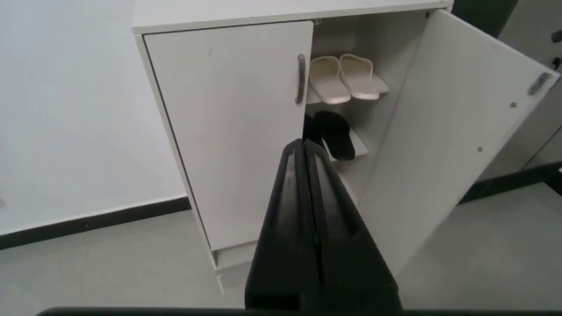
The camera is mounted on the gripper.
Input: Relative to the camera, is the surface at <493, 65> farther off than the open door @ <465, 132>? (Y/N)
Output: N
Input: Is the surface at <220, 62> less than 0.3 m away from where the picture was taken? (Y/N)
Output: N
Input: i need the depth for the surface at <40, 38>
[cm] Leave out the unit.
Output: 59.3
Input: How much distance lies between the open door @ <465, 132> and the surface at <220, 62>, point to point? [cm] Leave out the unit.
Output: 45.3
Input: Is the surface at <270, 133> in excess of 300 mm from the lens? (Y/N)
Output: Y
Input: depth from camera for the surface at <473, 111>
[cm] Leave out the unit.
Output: 50.6
